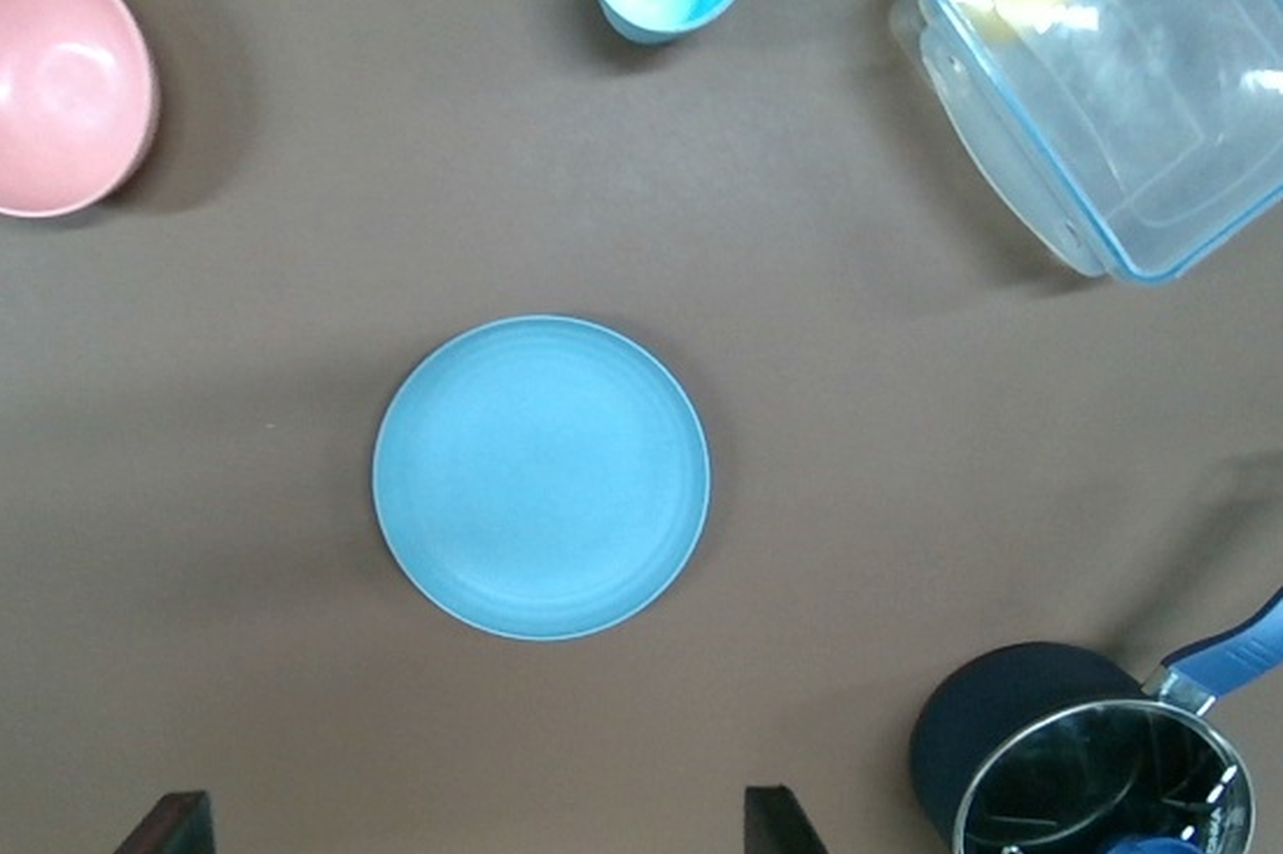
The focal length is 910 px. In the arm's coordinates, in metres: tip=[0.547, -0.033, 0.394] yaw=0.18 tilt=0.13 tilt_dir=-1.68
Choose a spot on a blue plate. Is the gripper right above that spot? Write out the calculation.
Blue plate: pixel (540, 479)
Where the gripper would land: (541, 415)
Gap right in the picture ≈ -0.001 m
Gap up in the picture ≈ -0.040 m
Picture right, in the arm's axes = (cos(yaw), sin(yaw)) = (cos(0.18), sin(0.18)) = (0.984, 0.179)
Picture up, in the arm's axes = (-sin(yaw), cos(yaw)) = (-0.179, 0.984)
Move = gap right × picture right + gap up × picture up = -0.001 × (0.984, 0.179) + (-0.040) × (-0.179, 0.984) = (0.006, -0.040) m
Target = tip + move = (0.547, -0.033) + (0.006, -0.040) = (0.553, -0.073) m
Distance to move = √(0.006² + (-0.040)²) = 0.040 m
Lined up (within 0.02 m)? 0.040 ≥ 0.02, so no
